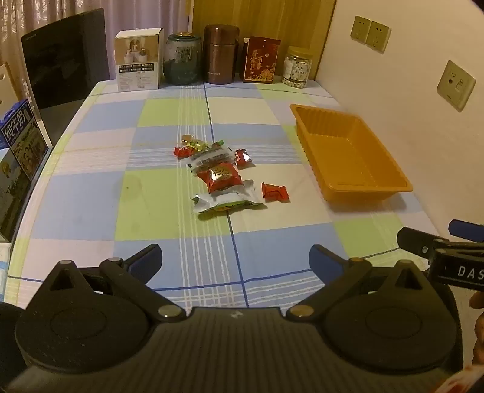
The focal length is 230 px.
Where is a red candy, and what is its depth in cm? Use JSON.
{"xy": [222, 176], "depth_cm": 33.4}
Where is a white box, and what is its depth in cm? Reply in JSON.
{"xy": [138, 49], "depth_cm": 50.1}
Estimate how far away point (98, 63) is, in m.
0.715
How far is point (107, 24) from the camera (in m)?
0.992
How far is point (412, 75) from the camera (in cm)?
37.7
